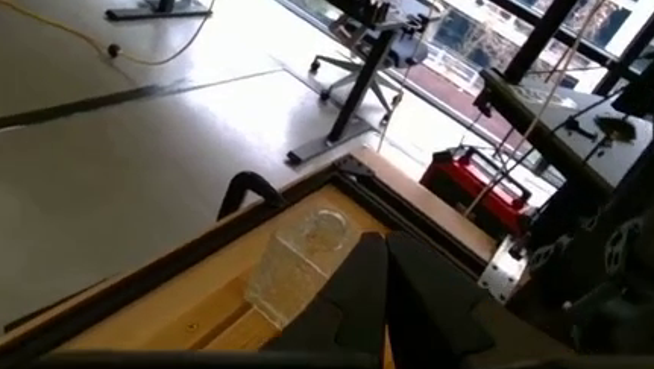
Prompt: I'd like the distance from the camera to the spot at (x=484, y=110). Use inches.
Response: 49.8

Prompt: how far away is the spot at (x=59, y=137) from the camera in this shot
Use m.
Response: 1.878

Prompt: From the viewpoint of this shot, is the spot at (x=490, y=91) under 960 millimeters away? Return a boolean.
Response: false

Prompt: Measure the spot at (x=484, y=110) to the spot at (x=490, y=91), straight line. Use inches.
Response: 2.3

